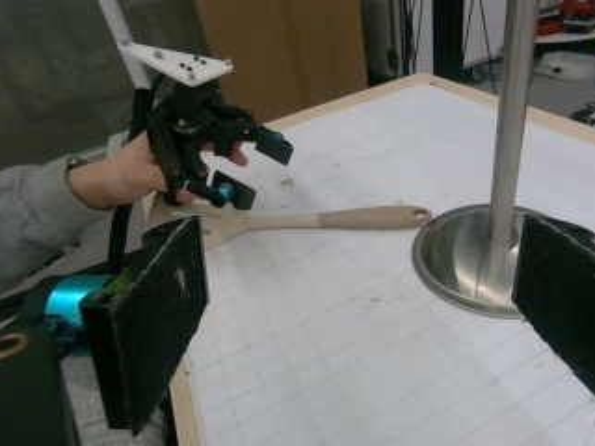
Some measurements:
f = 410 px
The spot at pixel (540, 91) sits 240 cm from the camera.
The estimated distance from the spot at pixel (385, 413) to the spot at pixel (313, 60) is 216 cm.
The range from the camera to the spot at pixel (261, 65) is 212 cm.
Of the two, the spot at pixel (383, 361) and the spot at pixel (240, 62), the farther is the spot at pixel (240, 62).
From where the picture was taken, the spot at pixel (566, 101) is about 224 cm away.
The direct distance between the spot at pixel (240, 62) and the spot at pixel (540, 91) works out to 181 cm.
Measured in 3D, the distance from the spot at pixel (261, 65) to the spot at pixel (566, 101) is 174 cm.
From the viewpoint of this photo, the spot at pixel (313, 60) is 217 cm away.
